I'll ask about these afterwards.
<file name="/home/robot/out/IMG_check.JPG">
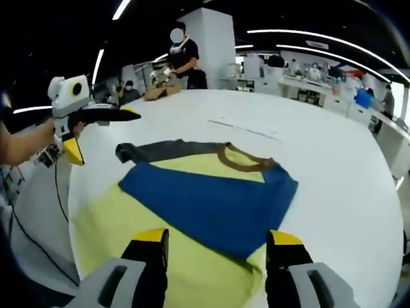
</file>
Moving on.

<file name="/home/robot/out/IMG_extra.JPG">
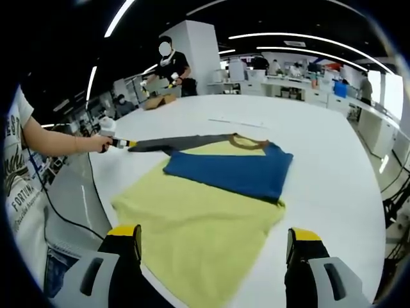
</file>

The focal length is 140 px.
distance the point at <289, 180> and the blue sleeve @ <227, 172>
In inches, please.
They're about 5.8 inches apart.
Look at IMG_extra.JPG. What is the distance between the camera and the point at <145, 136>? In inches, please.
About 24.8 inches.
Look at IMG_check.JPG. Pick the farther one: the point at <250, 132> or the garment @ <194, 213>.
Probably the point at <250, 132>.
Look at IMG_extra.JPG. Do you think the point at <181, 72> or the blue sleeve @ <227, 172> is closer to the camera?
The blue sleeve @ <227, 172> is nearer.
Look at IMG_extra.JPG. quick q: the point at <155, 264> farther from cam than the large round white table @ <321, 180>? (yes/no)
no
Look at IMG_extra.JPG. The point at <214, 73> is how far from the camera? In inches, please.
Roughly 90.5 inches from the viewpoint.
